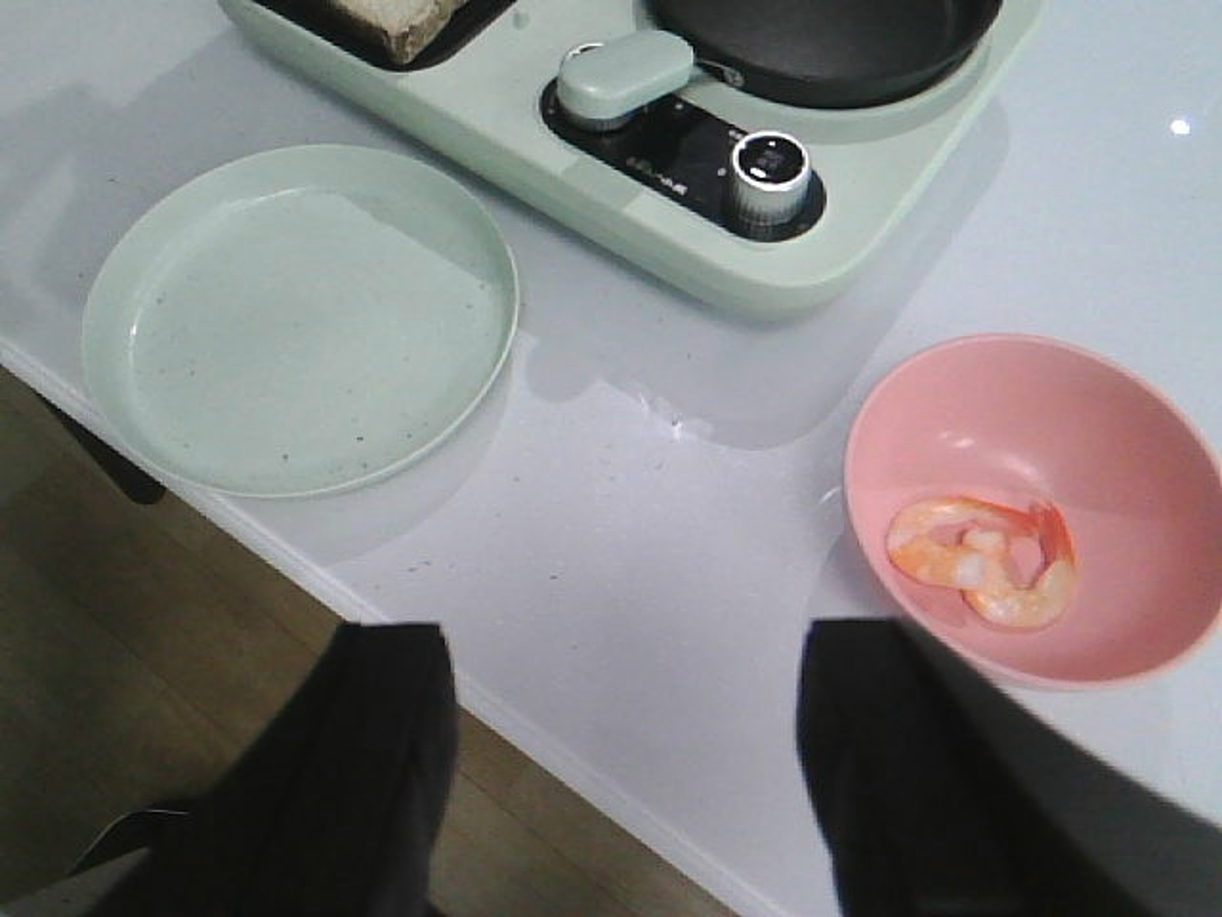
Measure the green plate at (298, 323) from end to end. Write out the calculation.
True span ≈ 18.4 cm
Edges: (84, 320), (516, 320)
Span in the image = 516 - 84 = 432 px
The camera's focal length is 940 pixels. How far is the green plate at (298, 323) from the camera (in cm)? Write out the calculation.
Distance = focal length * true span / span in the image = 940 * 18.4 / 432 = 40.0 cm
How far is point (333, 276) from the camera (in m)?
0.437
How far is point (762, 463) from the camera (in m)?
0.401
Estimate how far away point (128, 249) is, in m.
0.425
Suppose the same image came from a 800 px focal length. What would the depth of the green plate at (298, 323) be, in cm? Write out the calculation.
Distance = focal length * true span / span in the image = 800 * 18.4 / 432 = 34.1 cm
